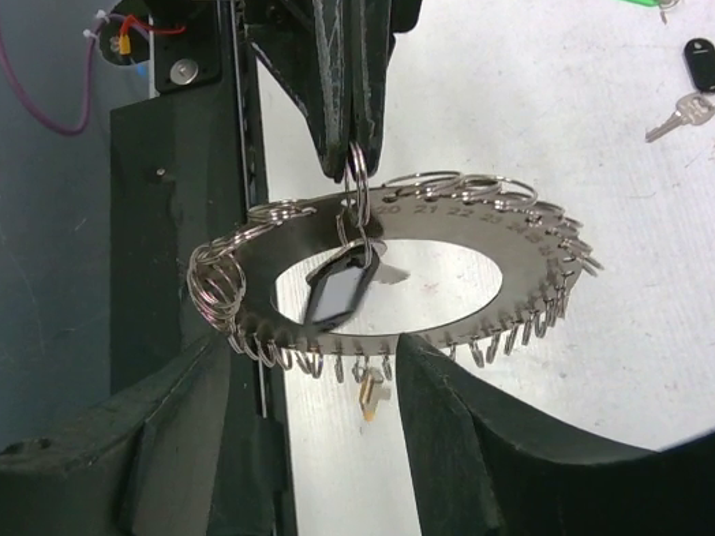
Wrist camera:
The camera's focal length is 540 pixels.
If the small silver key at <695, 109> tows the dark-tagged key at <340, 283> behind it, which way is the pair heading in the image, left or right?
Right

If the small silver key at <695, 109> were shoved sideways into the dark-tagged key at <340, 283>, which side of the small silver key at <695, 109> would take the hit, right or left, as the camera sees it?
Left

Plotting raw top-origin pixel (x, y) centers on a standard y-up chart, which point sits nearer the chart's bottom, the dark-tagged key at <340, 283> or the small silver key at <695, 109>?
The small silver key

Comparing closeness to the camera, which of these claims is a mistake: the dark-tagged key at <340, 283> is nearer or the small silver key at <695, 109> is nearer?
The small silver key is nearer

